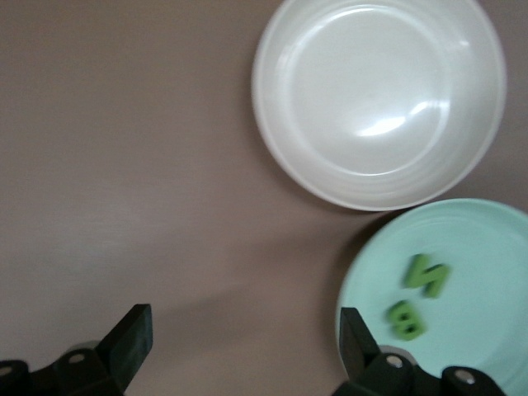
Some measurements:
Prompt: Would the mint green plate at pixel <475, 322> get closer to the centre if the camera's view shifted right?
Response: yes

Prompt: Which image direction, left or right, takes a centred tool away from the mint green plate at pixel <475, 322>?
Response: left

